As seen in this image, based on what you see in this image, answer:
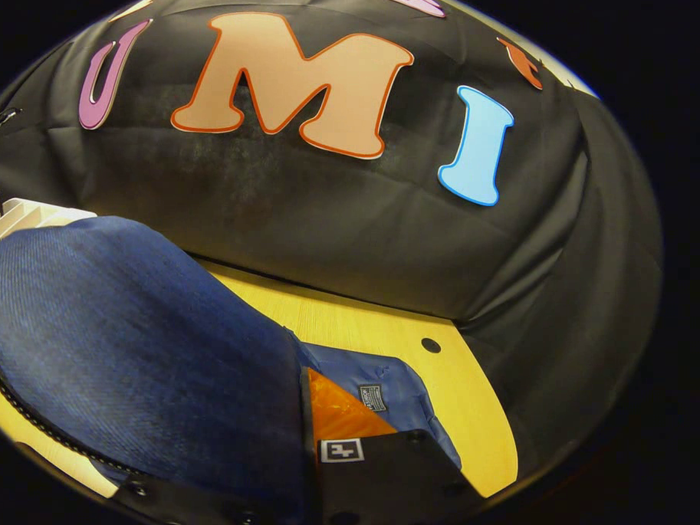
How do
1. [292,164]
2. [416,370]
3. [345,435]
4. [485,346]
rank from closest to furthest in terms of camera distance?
[345,435]
[292,164]
[416,370]
[485,346]

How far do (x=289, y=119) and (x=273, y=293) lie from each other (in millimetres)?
374

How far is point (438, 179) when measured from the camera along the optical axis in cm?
42.8

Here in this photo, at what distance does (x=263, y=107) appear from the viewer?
29.1cm

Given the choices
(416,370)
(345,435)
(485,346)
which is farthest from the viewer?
(485,346)

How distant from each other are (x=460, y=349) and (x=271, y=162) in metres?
0.616

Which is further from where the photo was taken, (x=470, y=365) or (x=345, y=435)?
(x=470, y=365)

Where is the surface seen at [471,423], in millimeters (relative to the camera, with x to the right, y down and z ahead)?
(240, 312, 306)

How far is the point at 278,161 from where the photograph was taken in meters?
0.356

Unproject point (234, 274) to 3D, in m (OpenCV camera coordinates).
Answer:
(-0.244, 0.029, 0.479)

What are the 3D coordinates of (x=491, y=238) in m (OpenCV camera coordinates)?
(0.340, -0.064, 0.515)

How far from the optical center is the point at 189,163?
323 millimetres

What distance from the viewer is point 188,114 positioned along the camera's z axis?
25.1cm

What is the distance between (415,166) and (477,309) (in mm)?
472

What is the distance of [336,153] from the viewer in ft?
1.207

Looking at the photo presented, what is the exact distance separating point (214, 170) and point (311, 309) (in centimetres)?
35.1

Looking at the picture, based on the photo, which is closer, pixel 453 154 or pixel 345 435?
pixel 345 435

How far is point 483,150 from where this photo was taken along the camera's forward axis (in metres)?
0.412

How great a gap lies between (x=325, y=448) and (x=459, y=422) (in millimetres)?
396

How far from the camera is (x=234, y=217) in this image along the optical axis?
1.303ft

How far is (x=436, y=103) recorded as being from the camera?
354 millimetres

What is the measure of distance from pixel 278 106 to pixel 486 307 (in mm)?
732
